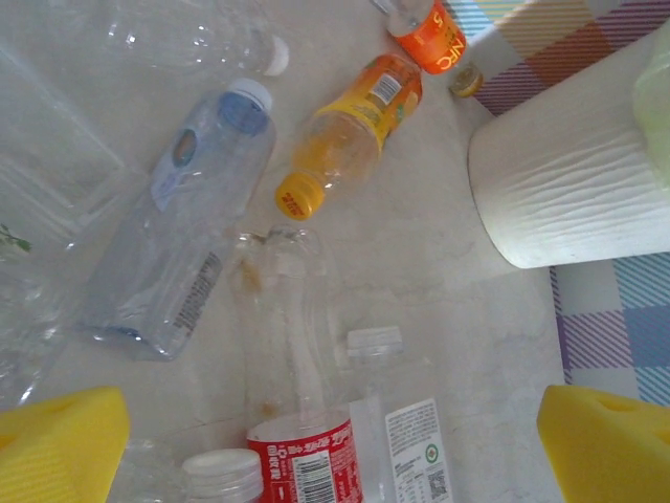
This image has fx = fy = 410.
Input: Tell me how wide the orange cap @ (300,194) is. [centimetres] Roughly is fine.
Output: 3 cm
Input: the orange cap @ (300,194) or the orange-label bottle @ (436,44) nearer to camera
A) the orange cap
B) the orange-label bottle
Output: A) the orange cap
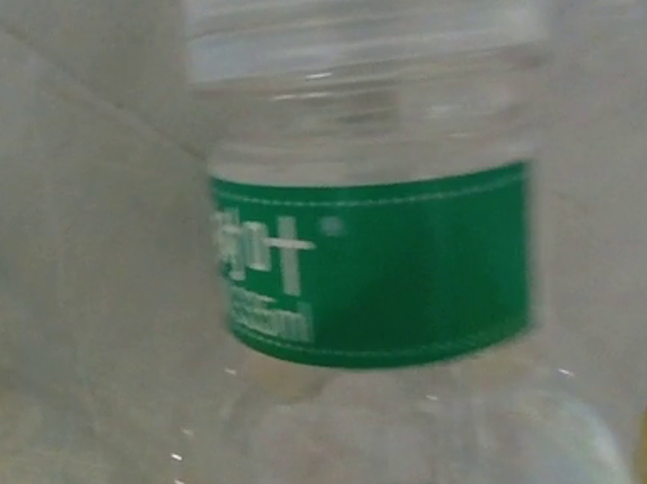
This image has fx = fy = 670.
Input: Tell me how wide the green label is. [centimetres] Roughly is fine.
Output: 2 cm
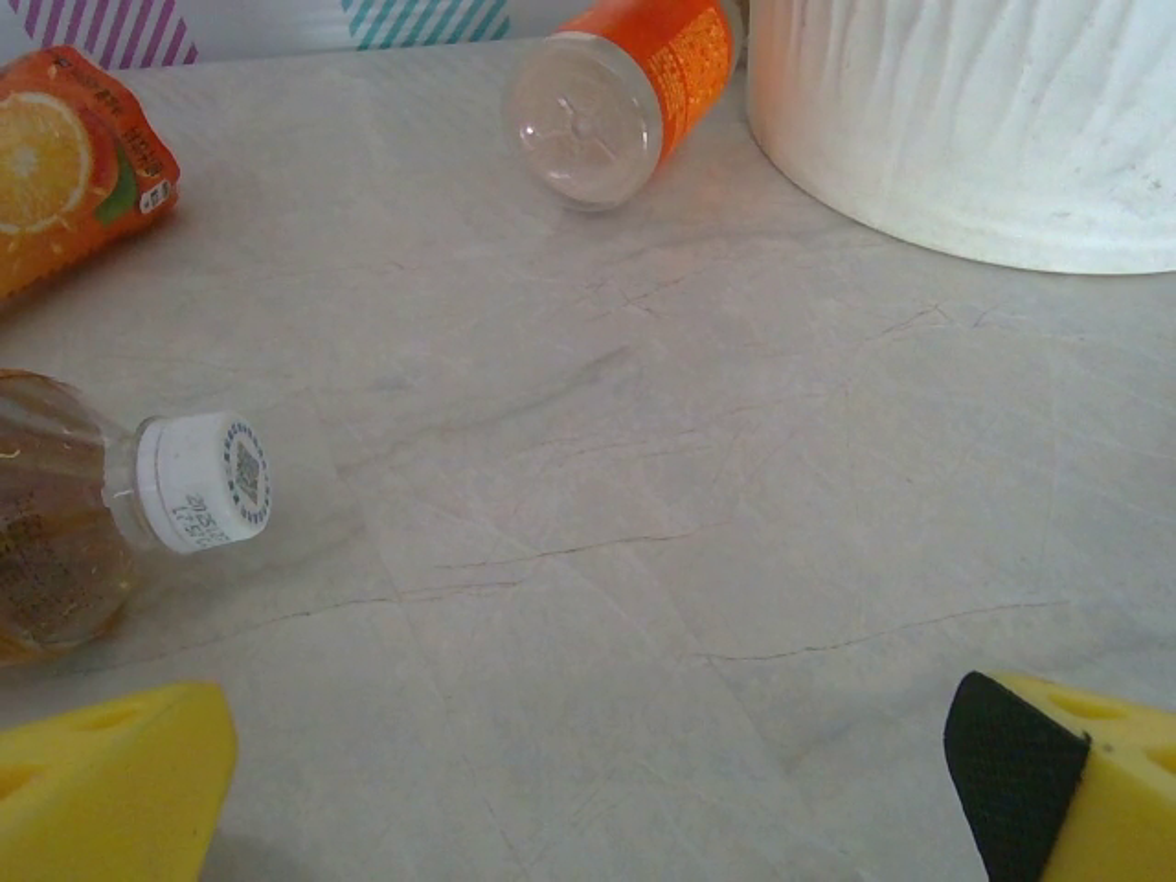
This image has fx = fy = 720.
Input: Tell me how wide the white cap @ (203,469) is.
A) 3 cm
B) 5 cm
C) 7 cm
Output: A) 3 cm
